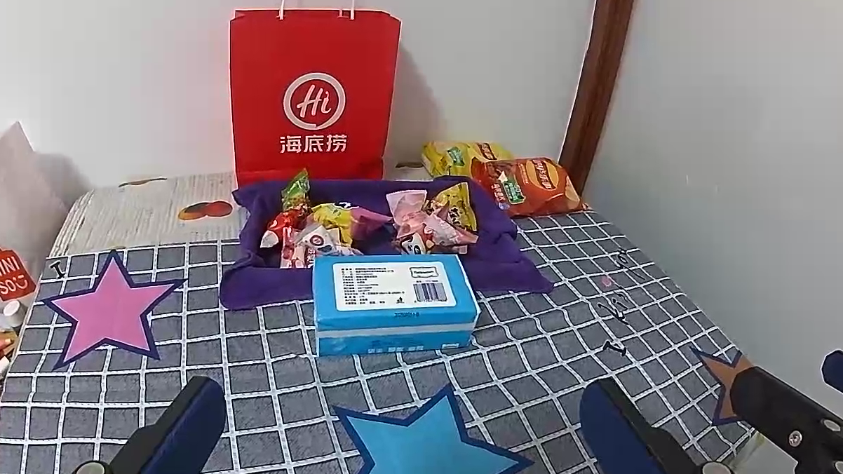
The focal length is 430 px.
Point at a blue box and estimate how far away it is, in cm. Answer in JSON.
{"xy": [373, 304], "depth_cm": 39.7}
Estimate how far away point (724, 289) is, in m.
0.595
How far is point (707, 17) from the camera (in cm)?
51.9
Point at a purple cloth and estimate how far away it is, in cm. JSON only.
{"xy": [498, 266], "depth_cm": 50.5}
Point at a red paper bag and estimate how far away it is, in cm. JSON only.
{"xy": [311, 73], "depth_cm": 52.1}
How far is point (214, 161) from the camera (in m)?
0.668
